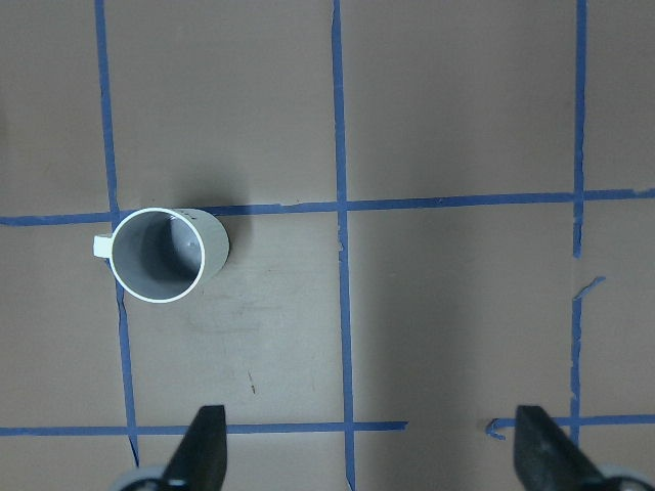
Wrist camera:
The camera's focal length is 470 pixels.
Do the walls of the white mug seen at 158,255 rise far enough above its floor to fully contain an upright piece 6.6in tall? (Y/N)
N.
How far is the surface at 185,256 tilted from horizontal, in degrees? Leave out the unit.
2
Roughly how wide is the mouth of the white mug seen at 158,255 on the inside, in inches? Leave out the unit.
3.2
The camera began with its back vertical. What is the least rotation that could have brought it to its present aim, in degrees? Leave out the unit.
84
